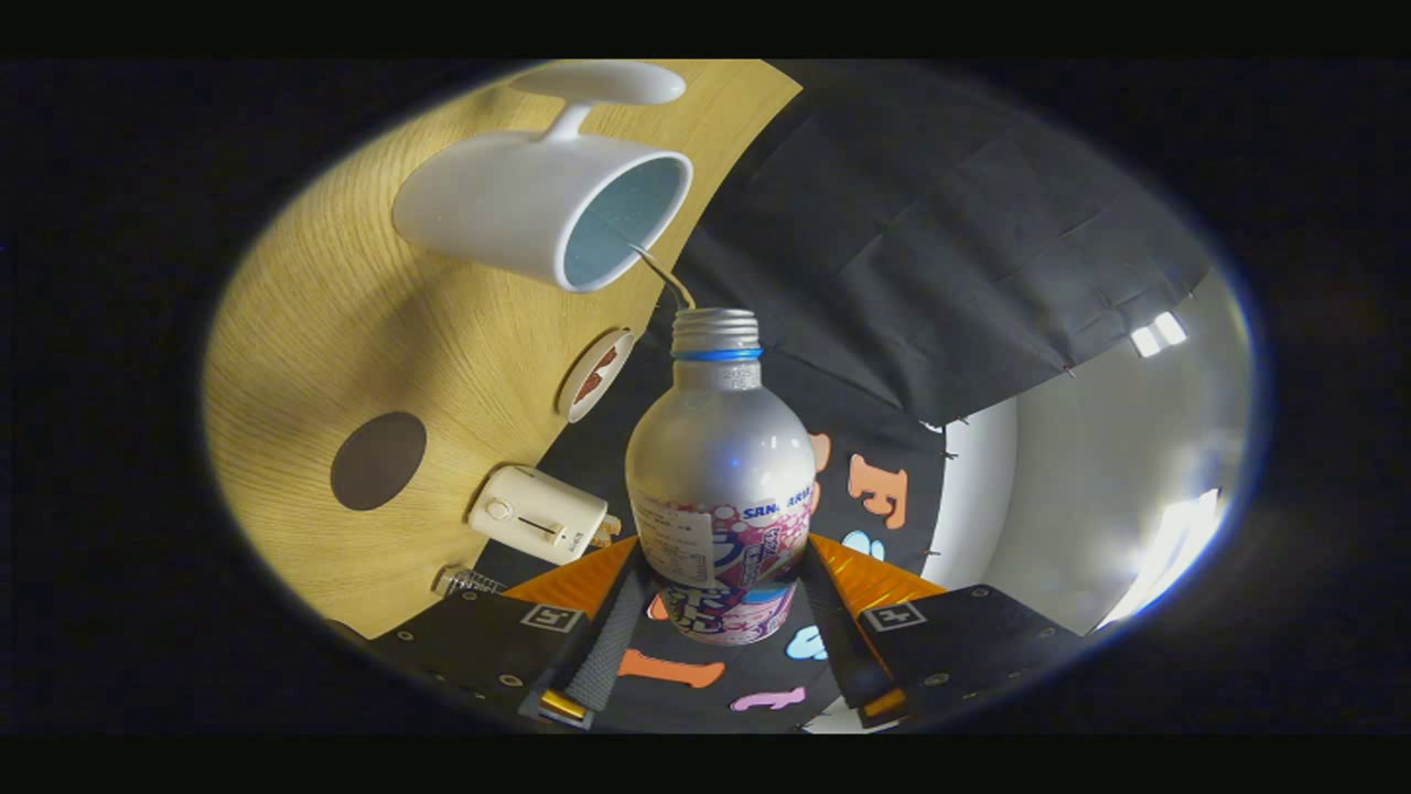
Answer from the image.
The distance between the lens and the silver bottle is 4 inches.
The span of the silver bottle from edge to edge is 2 inches.
